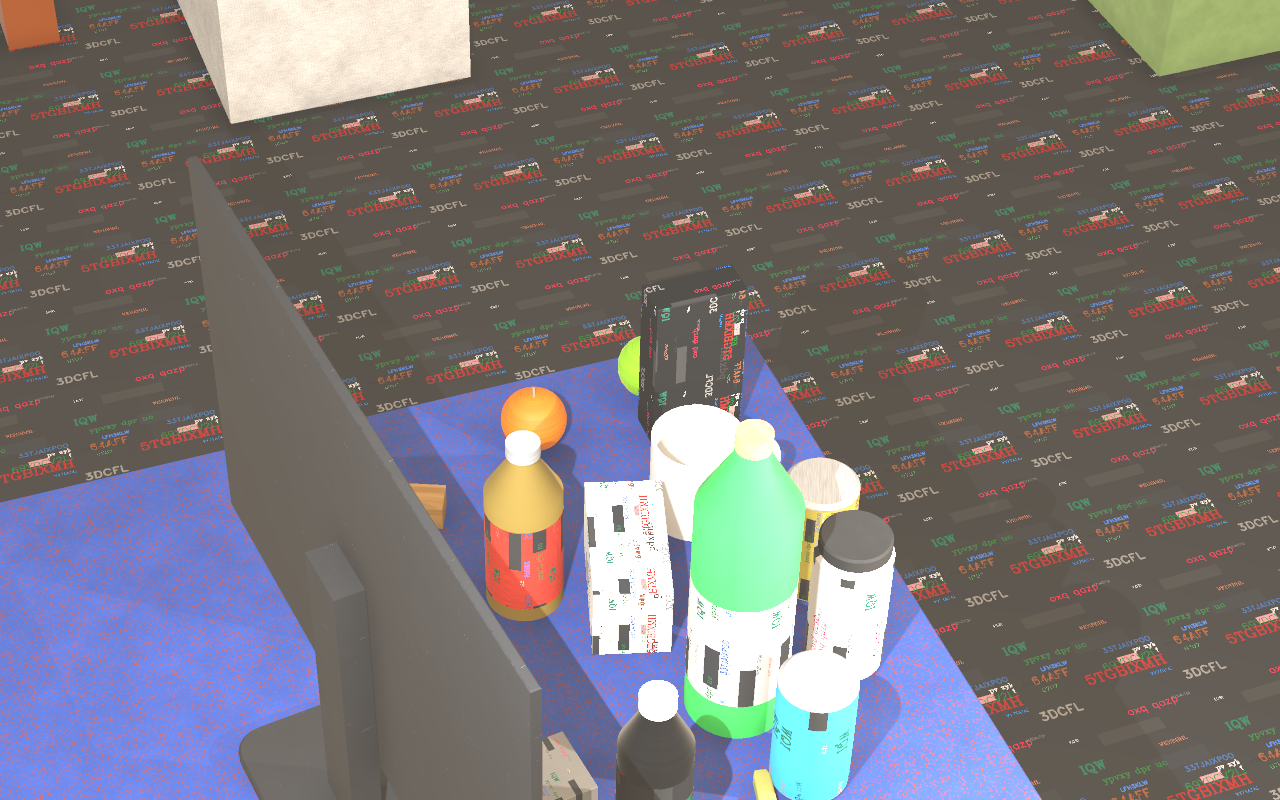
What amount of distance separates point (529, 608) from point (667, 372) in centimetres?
27.0

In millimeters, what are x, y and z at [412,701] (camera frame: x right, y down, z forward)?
(-164, 218, 1747)

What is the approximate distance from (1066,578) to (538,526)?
1587 millimetres

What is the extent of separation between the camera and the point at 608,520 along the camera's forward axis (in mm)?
2112

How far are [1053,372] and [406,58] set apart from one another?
4.243ft

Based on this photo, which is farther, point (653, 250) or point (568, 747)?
point (653, 250)

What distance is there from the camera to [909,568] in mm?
3476

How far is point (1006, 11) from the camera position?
179.51 inches

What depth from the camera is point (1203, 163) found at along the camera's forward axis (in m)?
4.217

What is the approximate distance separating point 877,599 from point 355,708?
1.485 ft

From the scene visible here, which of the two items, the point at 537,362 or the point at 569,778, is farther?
the point at 537,362

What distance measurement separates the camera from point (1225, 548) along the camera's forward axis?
3.520 metres

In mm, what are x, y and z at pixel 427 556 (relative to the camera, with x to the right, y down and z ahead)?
(-140, 103, 1591)

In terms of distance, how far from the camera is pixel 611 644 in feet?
6.856

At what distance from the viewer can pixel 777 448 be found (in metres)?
2.203

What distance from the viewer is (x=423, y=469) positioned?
2264 mm

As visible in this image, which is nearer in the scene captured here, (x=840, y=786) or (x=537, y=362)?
(x=840, y=786)

